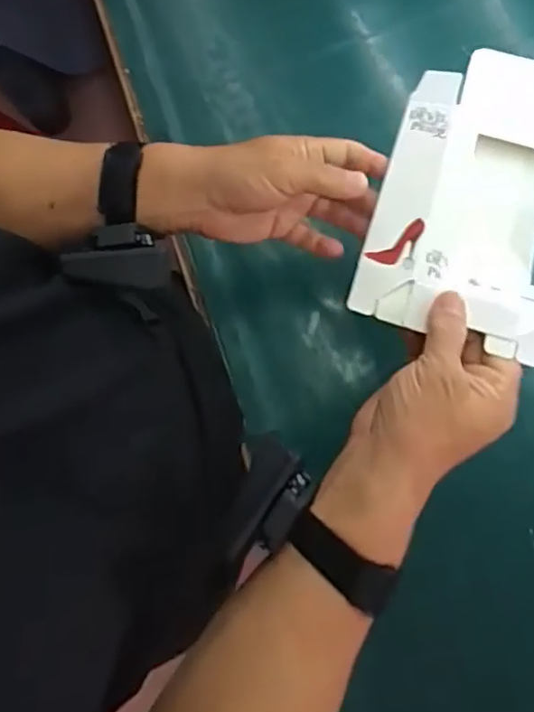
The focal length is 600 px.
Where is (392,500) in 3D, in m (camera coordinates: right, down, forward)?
(0.075, 0.071, 0.391)

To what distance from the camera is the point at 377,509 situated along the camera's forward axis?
0.392m

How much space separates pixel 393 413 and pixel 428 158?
9.27 inches

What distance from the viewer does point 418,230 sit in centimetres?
41.5

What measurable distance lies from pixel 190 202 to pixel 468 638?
0.473 metres

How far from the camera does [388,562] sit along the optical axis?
393 millimetres

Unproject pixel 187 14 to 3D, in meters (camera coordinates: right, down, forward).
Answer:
(-0.103, -0.428, 0.672)

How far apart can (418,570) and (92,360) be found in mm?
405

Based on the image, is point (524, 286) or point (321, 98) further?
point (321, 98)

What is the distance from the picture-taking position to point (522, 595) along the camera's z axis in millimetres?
633

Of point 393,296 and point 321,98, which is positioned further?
point 321,98

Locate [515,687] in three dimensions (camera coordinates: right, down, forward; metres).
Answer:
(0.222, 0.261, 0.637)

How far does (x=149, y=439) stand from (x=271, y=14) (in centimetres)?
51.9

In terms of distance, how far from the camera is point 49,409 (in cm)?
33.4

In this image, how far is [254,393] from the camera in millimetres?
636

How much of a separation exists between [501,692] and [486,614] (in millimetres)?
56

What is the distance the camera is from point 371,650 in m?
0.651

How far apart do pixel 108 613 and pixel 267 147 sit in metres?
0.270

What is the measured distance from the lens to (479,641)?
2.104 ft

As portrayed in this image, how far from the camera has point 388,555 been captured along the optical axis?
392 mm
